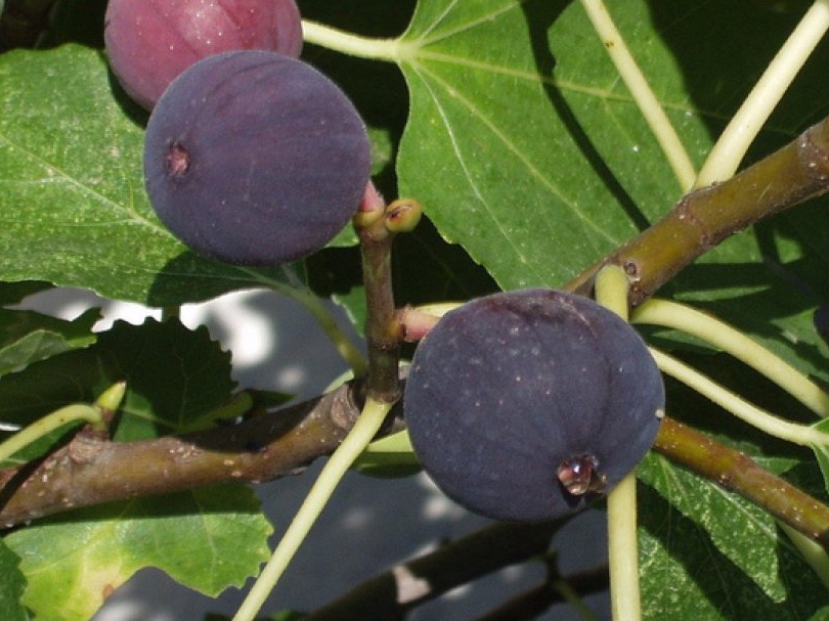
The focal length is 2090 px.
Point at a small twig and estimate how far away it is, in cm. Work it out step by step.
Location: (379, 313)
Edges: (368, 185), (387, 402)
Size in pixels = √((387 − 368)² + (402 − 185)²) = 218 px
True size ≈ 3.9 cm
Distance = focal length × true size / size in pixels = 2090 × 3.9 / 218 = 37.4 cm
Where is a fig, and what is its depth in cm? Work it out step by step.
Location: (532, 404)
Edges: (406, 419), (660, 386)
Size in pixels = √((660 − 406)² + (419 − 386)²) = 256 px
True size ≈ 4.3 cm
Distance = focal length × true size / size in pixels = 2090 × 4.3 / 256 = 35.1 cm
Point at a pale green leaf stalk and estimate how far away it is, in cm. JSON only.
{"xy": [752, 409], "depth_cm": 40.9}
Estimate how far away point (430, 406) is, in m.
0.351
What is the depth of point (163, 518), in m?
0.513
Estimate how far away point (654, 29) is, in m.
0.498
